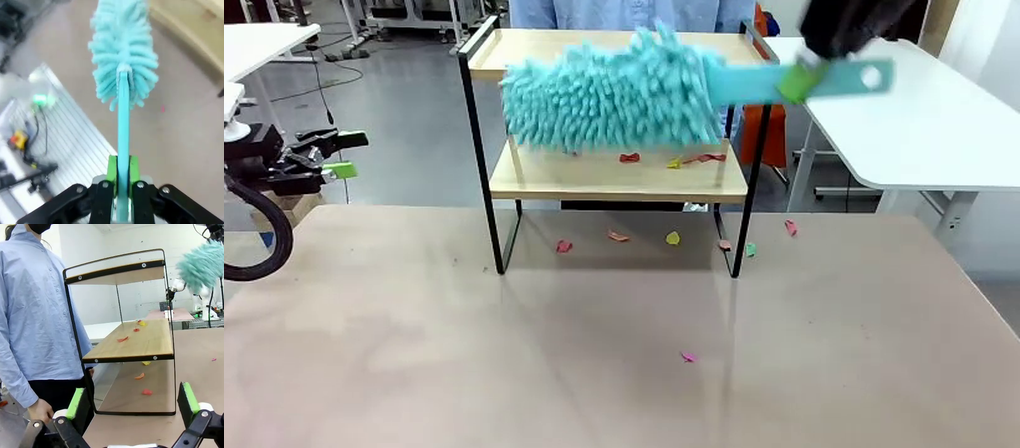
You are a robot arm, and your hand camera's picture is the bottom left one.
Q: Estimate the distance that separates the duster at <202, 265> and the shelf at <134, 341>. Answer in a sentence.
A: It comes to 254 millimetres.
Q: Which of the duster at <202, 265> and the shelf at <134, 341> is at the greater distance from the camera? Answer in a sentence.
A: The shelf is more distant.
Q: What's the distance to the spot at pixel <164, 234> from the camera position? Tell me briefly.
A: Around 2946 millimetres.
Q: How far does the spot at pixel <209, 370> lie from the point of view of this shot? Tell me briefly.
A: Close to 506 millimetres.
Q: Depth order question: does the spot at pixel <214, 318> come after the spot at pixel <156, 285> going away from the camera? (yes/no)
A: No.
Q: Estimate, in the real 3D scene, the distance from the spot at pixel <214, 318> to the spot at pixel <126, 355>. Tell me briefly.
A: 1844 millimetres or so.
